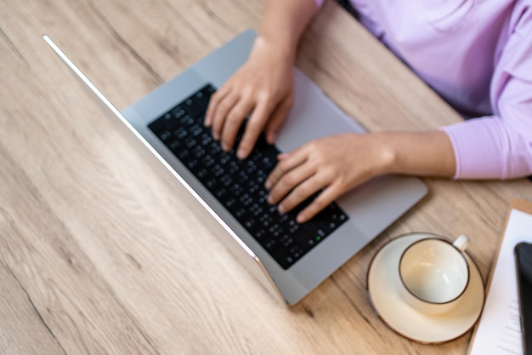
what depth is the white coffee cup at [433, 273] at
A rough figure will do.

Approx. 104 cm.

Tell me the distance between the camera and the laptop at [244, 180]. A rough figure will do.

Approx. 113 cm.

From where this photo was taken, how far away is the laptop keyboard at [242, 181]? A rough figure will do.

Approx. 113 cm.

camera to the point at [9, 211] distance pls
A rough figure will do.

Approx. 112 cm.

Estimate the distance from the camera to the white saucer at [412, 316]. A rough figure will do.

Approx. 103 cm.

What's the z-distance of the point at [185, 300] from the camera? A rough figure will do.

Approx. 107 cm.

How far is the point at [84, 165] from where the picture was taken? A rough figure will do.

Approx. 115 cm.

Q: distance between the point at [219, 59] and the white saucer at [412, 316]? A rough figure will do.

Approx. 43 cm.

